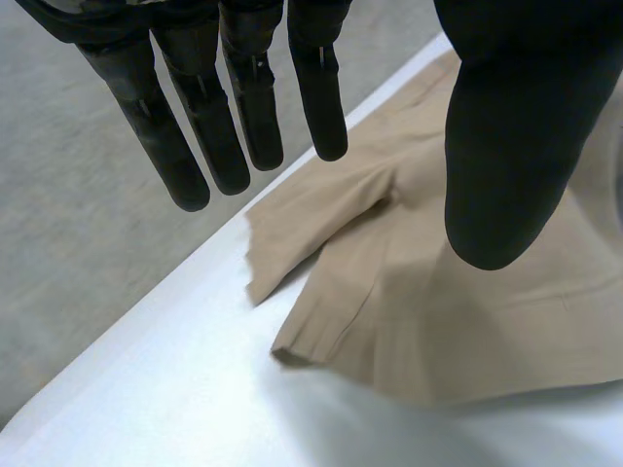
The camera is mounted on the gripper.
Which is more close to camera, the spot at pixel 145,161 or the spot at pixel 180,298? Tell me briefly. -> I'd say the spot at pixel 180,298.
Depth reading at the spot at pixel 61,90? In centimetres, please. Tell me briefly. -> 57 centimetres.
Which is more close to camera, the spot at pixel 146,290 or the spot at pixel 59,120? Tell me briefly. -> It's the spot at pixel 59,120.
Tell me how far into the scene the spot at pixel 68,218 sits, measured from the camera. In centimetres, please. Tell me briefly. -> It's about 59 centimetres away.
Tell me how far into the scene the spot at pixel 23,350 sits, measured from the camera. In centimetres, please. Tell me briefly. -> Around 59 centimetres.
